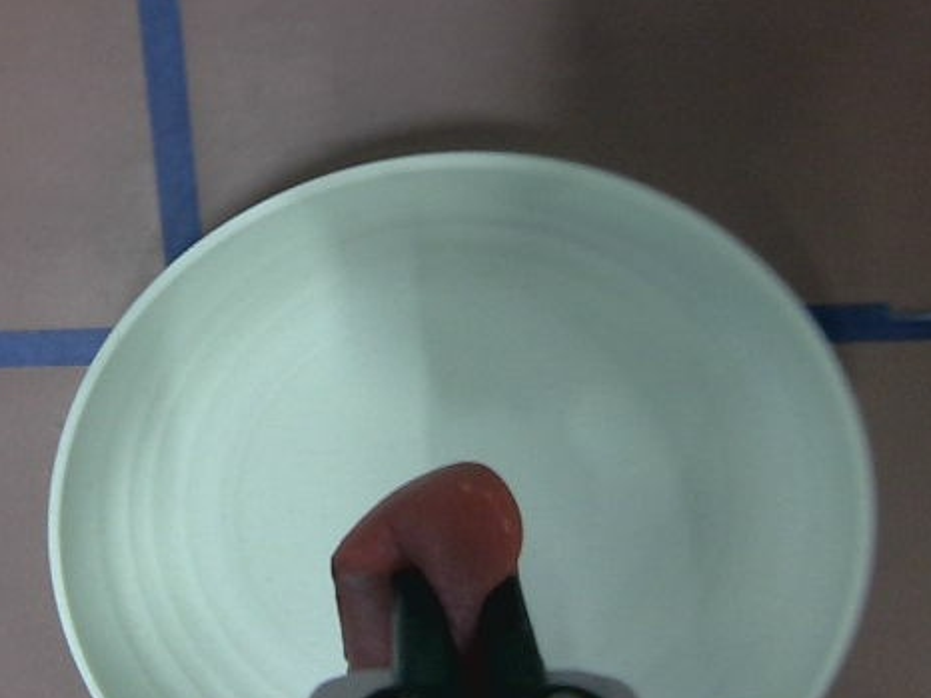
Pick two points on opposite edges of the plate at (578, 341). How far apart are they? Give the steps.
True span ≈ 18.9 cm
Opposite edges: (56, 460), (867, 436)
Span in the image = sqrt((867 - 56)^2 + (460 - 436)^2) = 811 px
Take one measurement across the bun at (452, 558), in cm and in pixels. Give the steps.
True span ≈ 3.2 cm
Opposite edges: (337, 585), (522, 542)
Span in the image = sqrt((522 - 337)^2 + (585 - 542)^2) = 190 px
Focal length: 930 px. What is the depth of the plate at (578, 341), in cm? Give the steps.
Depth = focal length * true span / span in the image = 930 * 18.9 / 811 = 21.7 cm
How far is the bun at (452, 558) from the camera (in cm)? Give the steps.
Depth = focal length * true span / span in the image = 930 * 3.2 / 190 = 15.7 cm
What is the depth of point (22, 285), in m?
0.241
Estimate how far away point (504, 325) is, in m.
0.233
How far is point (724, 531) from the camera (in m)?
0.239
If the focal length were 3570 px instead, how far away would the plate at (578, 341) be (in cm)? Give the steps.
Depth = focal length * true span / span in the image = 3570 * 18.9 / 811 = 83.2 cm
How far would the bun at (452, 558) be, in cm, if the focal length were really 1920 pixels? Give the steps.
Depth = focal length * true span / span in the image = 1920 * 3.2 / 190 = 32.3 cm
